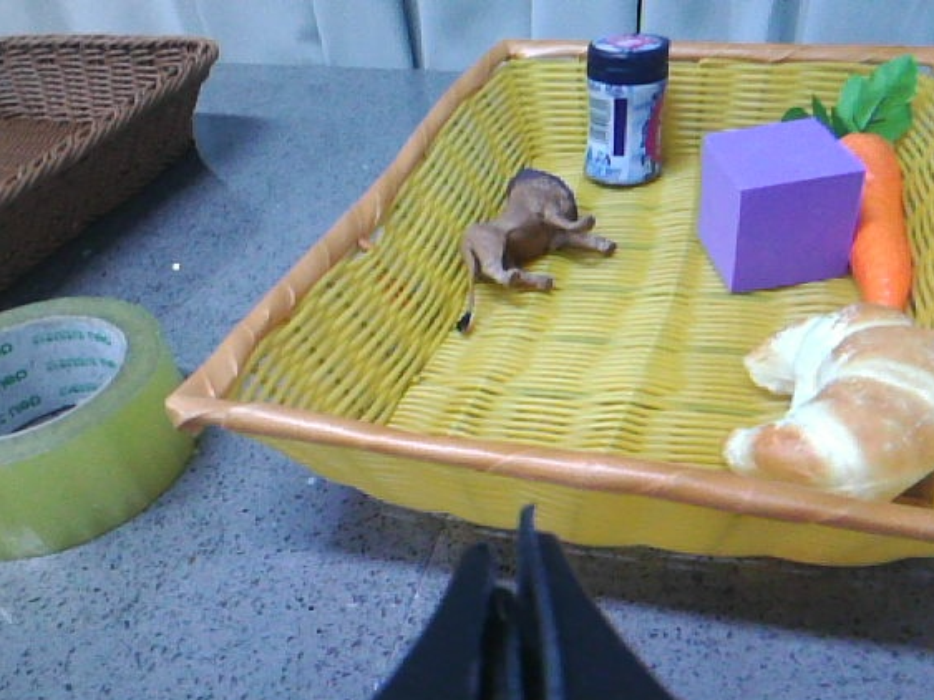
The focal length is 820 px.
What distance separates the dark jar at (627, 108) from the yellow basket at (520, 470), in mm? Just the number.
303
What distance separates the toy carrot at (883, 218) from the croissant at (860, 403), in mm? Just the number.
174
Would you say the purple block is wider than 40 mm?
yes
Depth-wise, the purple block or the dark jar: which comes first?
purple block
